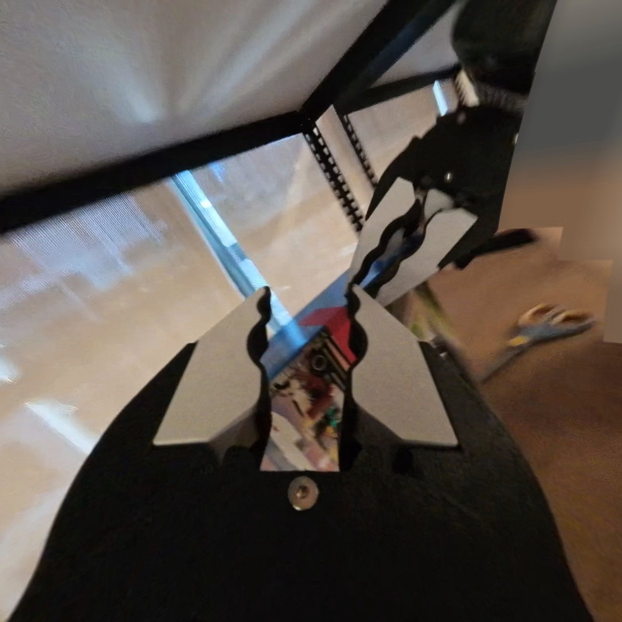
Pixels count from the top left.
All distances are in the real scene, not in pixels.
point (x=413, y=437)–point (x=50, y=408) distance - 576 mm
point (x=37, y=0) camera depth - 215 mm
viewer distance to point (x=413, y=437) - 63 mm
